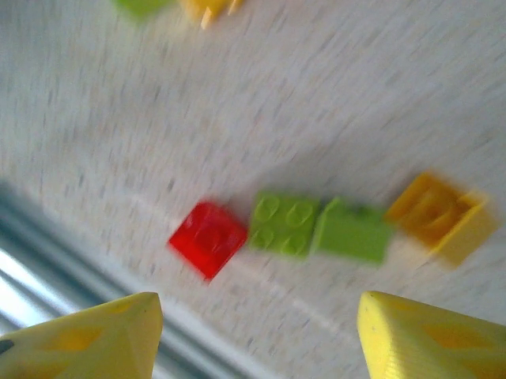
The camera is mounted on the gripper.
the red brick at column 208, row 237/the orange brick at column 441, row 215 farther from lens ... the red brick
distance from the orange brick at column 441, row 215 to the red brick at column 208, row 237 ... 112 millimetres
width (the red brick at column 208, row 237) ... 36 millimetres
